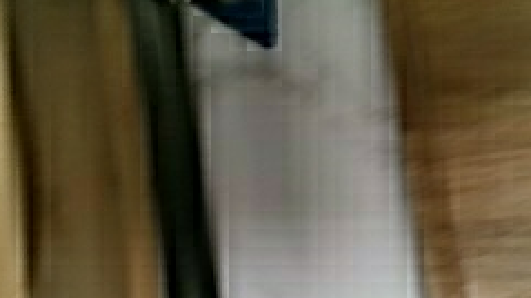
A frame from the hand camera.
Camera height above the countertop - 33 cm
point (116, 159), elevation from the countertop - 3 cm
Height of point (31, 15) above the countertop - 10 cm
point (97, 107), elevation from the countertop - 5 cm
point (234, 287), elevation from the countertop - 0 cm
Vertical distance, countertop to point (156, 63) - 9 cm
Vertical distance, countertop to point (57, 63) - 8 cm
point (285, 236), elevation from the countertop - 0 cm
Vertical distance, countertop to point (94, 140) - 5 cm
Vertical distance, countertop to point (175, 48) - 8 cm
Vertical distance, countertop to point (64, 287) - 9 cm
